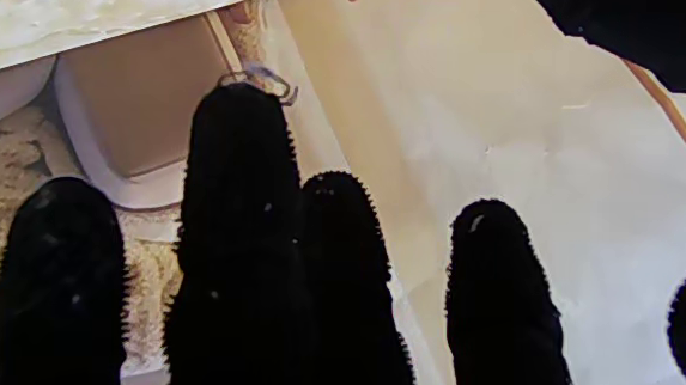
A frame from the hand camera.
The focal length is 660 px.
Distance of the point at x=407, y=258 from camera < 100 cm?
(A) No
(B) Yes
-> B
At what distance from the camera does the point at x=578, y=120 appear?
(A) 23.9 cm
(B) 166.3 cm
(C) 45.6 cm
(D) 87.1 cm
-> C
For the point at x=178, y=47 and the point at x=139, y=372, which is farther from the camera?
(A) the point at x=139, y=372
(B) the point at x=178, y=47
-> B
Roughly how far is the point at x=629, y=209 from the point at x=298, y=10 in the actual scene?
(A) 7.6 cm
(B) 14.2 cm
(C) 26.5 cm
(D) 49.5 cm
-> C
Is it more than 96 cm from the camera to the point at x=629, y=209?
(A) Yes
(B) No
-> B
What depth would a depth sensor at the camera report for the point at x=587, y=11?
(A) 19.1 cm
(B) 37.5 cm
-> A
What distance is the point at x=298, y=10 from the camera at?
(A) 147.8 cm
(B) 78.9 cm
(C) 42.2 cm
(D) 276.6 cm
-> C
